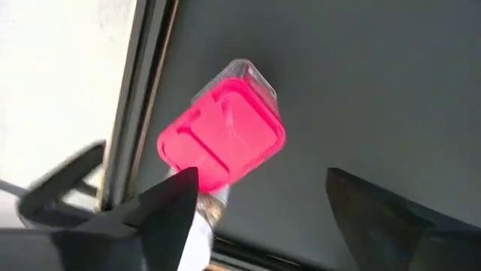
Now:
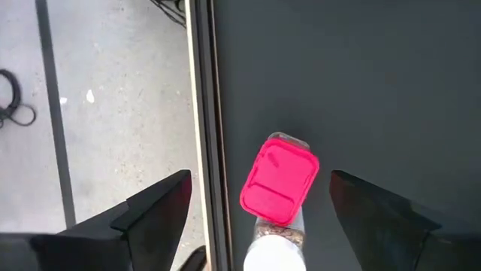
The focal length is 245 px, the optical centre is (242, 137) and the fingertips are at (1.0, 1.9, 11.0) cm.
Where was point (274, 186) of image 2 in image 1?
[213, 146]
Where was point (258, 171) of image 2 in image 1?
[199, 117]
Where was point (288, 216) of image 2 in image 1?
[215, 184]
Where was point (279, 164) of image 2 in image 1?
[232, 121]
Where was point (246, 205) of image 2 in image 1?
[163, 153]
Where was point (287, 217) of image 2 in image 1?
[214, 184]
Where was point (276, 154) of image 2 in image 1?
[233, 105]
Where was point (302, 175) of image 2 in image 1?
[257, 148]
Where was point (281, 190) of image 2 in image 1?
[220, 154]
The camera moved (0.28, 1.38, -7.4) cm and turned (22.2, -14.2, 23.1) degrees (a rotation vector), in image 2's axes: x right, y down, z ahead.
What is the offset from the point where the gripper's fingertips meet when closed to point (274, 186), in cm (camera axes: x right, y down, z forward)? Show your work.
In image 1: (213, 146)
Lens distortion: small
Without the rotation = (213, 146) rotated by (-22.2, 14.2, -23.1) degrees = (300, 245)
Shift in y = 245 − 186 = 59 px
Pixels from centre = 245 − 137 = 108 px
Depth = (focal length × move down − pixels from centre × move ahead) ÷ shift = (245 × 1.38 − 108 × (-7.4)) ÷ 59 = (338.1 − (-799.2)) ÷ 59 = 1137.3 ÷ 59 = 19.3 cm
Right of the camera = (x − centre x) × depth ÷ focal length = (274 − 242) × 19.3 ÷ 245 = 2.5 cm
Down from the camera = (y − centre y) × depth ÷ focal length = (186 − 137) × 19.3 ÷ 245 = 3.9 cm
Offset = (right, down, depth) − fingertips = (2.5, 3.9, 19.3) − (1.0, 1.9, 11.0) = (1.5, 2.0, 8.3) cm
Between the fingers? no
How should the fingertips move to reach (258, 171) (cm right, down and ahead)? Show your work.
In image 1: (199, 117)
Lens distortion: small
Without the rotation = (199, 117) rotated by (-22.2, 14.2, -23.1) degrees = (274, 219)
Shift in y = 219 − 171 = 48 px
Pixels from centre = 219 − 137 = 82 px
Depth = (focal length × move down − pixels from centre × move ahead) ÷ shift = (245 × 1.38 − 82 × (-7.4)) ÷ 48 = (338.1 − (-606.8)) ÷ 48 = 944.9 ÷ 48 = 19.7 cm
Right of the camera = (x − centre x) × depth ÷ focal length = (258 − 242) × 19.7 ÷ 245 = 1.3 cm
Down from the camera = (y − centre y) × depth ÷ focal length = (171 − 137) × 19.7 ÷ 245 = 2.7 cm
Offset = (right, down, depth) − fingertips = (1.3, 2.7, 19.7) − (1.0, 1.9, 11.0) = (0.3, 0.8, 8.7) cm
Between the fingers? no
